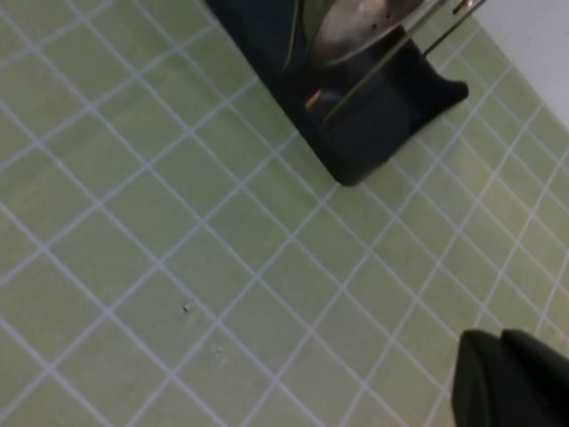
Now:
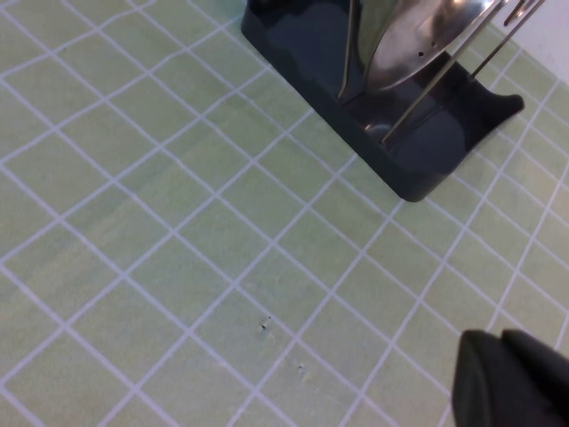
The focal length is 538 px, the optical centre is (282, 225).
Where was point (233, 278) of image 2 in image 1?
[158, 258]
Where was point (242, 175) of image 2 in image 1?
[178, 146]
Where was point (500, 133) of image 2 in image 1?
[443, 119]
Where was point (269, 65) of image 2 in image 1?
[217, 21]
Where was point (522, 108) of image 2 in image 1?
[466, 95]
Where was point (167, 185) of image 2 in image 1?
[95, 152]
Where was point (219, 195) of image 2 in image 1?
[150, 166]
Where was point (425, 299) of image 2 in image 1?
[348, 287]
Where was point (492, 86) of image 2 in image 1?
[442, 68]
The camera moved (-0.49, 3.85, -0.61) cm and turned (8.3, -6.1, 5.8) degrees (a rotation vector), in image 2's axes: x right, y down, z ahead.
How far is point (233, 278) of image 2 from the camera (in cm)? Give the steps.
Same point in image 1: (158, 258)
Lens distortion: small
With the camera's turn undone = (158, 258) rotated by (-8.3, 6.1, -5.8) degrees = (223, 346)
Disparity in y = 346 - 278 = 68 px
Pixels from centre = 346 - 225 = 121 px
Depth = (focal length * move down - pixels from centre * move ahead) / disparity = (538 * 3.85 - 121 * (-0.61)) / 68 = (2071.3 - (-73.81)) / 68 = 2145.11 / 68 = 31.5 cm
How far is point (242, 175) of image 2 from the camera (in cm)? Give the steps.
Same point in image 1: (178, 146)
Lens distortion: small
With the camera's turn undone = (178, 146) rotated by (-8.3, 6.1, -5.8) degrees = (234, 233)
Disparity in y = 233 - 175 = 58 px
Pixels from centre = 233 - 225 = 8 px
Depth = (focal length * move down - pixels from centre * move ahead) / disparity = (538 * 3.85 - 8 * (-0.61)) / 58 = (2071.3 - (-4.88)) / 58 = 2076.18 / 58 = 35.8 cm
